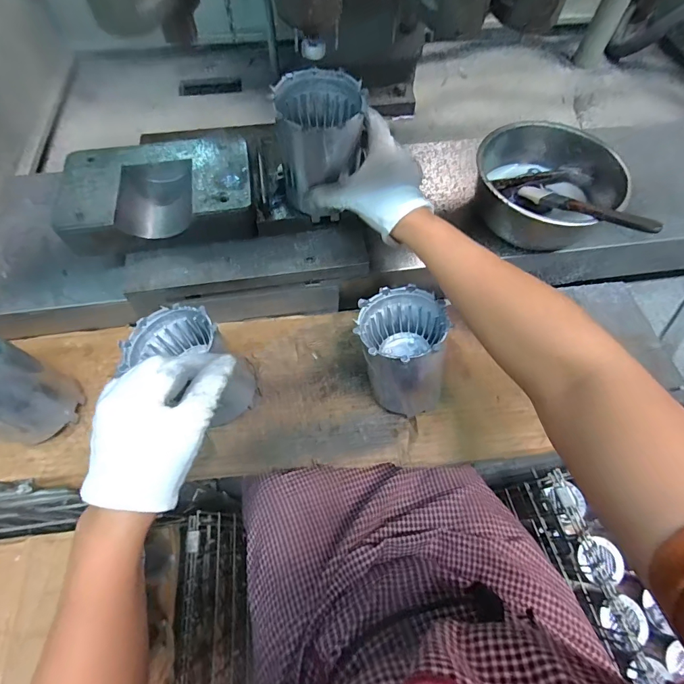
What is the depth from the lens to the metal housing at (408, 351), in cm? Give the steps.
Opposite edges: (406, 285), (406, 417)
Real size across the line of sight ≈ 15.1 cm
Size in pixels = 417 - 285 = 132 px
Focal length ≈ 390 px
Depth = focal length × real size / size in pixels = 390 × 15.1 / 132 = 44.6 cm
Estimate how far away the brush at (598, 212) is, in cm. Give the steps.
Opposite edges: (517, 190), (660, 232)
Real size across the line of sight ≈ 18.0 cm
Size in pixels = √((660 - 517)² + (232 - 190)²) = 149 px
Depth = focal length × real size / size in pixels = 390 × 18.0 / 149 = 47.1 cm
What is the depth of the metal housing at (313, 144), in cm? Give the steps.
Opposite edges: (313, 68), (330, 216)
Real size across the line of sight ≈ 16.6 cm
Size in pixels = √((330 - 313)² + (216 - 68)²) = 149 px
Depth = focal length × real size / size in pixels = 390 × 16.6 / 149 = 43.4 cm
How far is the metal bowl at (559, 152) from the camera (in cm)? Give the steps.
Opposite edges: (476, 186), (631, 186)
Real size across the line of sight ≈ 21.1 cm
Size in pixels = 631 - 476 = 155 px
Depth = focal length × real size / size in pixels = 390 × 21.1 / 155 = 53.1 cm
